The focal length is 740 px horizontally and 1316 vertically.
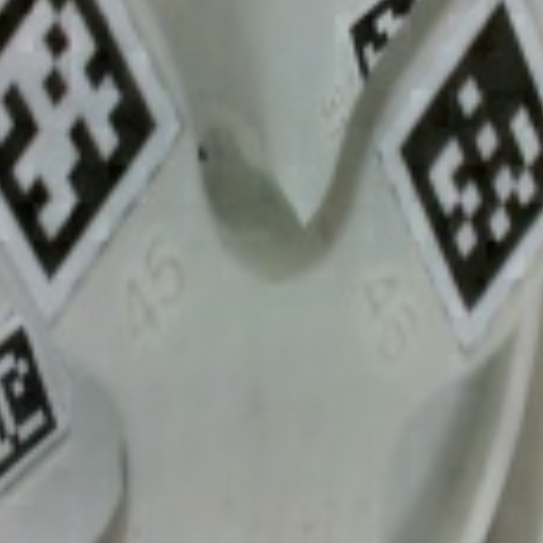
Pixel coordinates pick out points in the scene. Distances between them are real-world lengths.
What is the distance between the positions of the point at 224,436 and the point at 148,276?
0.018 metres

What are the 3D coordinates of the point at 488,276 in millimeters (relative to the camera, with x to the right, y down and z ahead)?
(34, 0, 115)

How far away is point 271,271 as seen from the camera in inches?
4.31

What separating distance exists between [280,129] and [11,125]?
0.118 metres

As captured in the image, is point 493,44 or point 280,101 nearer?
point 493,44

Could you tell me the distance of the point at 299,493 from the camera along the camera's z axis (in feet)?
0.375

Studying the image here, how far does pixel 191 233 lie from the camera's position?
0.348ft

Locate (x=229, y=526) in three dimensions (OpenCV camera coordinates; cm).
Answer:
(-0.6, 2.2, 11.3)

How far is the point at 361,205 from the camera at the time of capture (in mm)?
110

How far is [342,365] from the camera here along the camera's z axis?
0.113 meters

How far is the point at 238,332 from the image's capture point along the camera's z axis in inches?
4.29

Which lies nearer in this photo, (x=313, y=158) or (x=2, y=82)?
(x=2, y=82)

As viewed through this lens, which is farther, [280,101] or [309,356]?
[280,101]

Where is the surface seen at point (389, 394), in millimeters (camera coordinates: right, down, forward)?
(18, 11, 115)

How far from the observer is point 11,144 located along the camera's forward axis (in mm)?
101

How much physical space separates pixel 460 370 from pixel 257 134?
10.4cm

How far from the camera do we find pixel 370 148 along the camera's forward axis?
0.109 meters

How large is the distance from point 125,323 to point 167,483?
1.5cm

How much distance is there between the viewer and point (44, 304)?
105 millimetres

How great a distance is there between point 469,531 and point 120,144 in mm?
157
